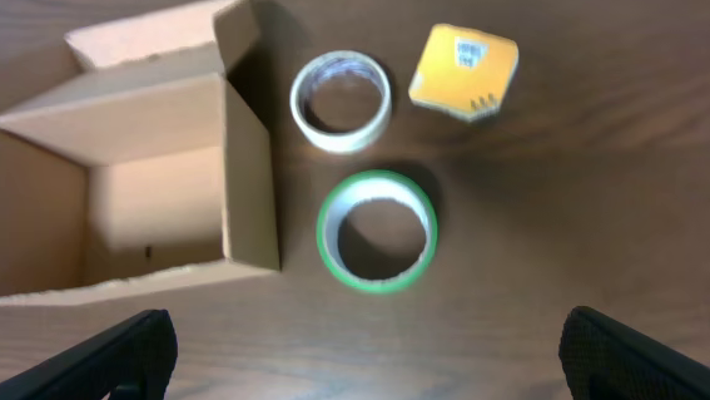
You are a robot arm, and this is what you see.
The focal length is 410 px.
Query: nearer the camera? the spot at pixel [365, 24] or the spot at pixel [643, 182]
Result: the spot at pixel [643, 182]
Query: nearer the camera? the spot at pixel [65, 136] or the spot at pixel [148, 18]
Result: the spot at pixel [65, 136]
Query: How far is the spot at pixel [148, 18] away from the spot at pixel [632, 31]?
Result: 0.458 m
Query: The spot at pixel [35, 340] is how far from the camera?
Result: 0.367 m
